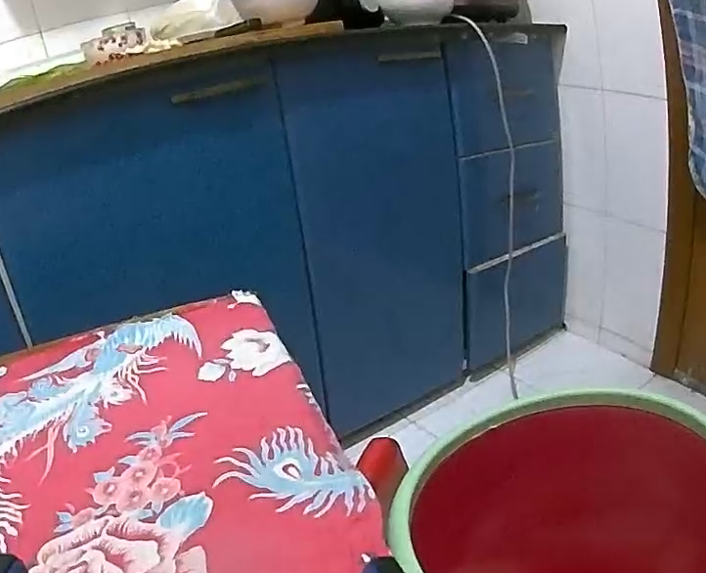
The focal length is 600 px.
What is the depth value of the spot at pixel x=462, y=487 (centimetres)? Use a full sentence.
Looking through the camera, the spot at pixel x=462, y=487 is about 40.8 cm away.
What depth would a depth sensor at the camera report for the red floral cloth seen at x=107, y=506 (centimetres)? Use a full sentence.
The estimated depth of the red floral cloth seen at x=107, y=506 from the camera is 31.2 cm.
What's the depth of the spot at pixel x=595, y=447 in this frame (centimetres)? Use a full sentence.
From the look of it, the spot at pixel x=595, y=447 is 42.1 cm from the camera.
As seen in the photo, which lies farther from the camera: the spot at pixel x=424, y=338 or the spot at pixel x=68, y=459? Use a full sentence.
Given the spot at pixel x=424, y=338 and the spot at pixel x=68, y=459, the farther one from the lens is the spot at pixel x=424, y=338.
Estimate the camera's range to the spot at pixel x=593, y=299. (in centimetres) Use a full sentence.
The distance between the lens and the spot at pixel x=593, y=299 is 147.5 cm.
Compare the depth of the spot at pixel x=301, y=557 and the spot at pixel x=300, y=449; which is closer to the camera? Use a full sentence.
In the depth comparison of the spot at pixel x=301, y=557 and the spot at pixel x=300, y=449, the closer one is the spot at pixel x=301, y=557.
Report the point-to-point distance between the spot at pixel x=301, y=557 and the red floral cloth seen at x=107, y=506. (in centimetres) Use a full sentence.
The spot at pixel x=301, y=557 and the red floral cloth seen at x=107, y=506 are 12.8 cm apart.
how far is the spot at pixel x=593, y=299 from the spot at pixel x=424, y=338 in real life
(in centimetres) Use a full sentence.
The distance from the spot at pixel x=424, y=338 to the spot at pixel x=593, y=299 is 53.8 cm.
